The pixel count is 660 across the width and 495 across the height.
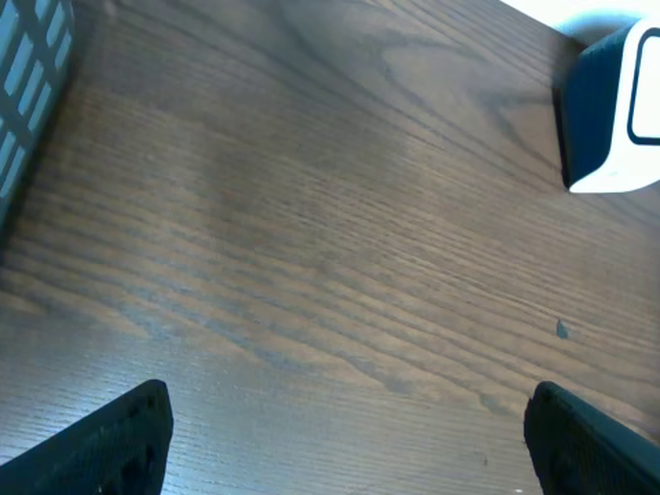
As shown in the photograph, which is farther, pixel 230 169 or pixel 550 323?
pixel 550 323

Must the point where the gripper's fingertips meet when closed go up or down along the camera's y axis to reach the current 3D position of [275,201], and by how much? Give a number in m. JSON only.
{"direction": "up", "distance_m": 0.066}

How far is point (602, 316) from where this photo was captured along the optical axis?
383 millimetres

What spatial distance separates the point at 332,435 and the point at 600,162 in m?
0.291

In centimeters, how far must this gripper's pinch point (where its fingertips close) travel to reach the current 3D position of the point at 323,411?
22.1

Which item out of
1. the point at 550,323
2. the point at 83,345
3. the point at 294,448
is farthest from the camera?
the point at 550,323

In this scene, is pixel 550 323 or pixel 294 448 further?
pixel 550 323

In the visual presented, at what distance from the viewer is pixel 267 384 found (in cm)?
29.4

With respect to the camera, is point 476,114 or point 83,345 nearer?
point 83,345

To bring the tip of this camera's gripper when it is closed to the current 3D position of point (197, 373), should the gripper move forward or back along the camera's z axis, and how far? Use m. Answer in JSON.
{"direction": "forward", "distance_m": 0.187}

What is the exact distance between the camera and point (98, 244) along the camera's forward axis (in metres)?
0.276

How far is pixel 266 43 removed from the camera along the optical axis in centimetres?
32.5

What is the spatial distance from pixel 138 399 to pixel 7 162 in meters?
0.184

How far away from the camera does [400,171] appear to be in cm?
34.4

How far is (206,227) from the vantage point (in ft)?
0.971

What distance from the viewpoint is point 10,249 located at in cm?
26.2

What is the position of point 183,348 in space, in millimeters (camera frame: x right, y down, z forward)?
(-91, 63, 282)

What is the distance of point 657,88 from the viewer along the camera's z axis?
1.084 ft

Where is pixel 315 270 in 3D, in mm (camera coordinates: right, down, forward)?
(-10, 16, 314)

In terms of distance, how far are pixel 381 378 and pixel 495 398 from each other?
0.098 m

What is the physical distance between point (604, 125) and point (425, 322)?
0.209 m

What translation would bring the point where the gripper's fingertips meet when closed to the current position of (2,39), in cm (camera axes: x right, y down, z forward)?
(-12.4, -11.1, 7.3)

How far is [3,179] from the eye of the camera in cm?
21.5

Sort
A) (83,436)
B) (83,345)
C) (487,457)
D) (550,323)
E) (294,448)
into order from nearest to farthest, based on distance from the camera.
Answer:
(83,436), (83,345), (294,448), (487,457), (550,323)

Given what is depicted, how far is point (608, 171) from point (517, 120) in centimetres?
8.5

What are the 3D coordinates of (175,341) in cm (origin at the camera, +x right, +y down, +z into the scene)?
(-9.6, 5.9, 28.1)

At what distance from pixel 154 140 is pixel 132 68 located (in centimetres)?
5.1
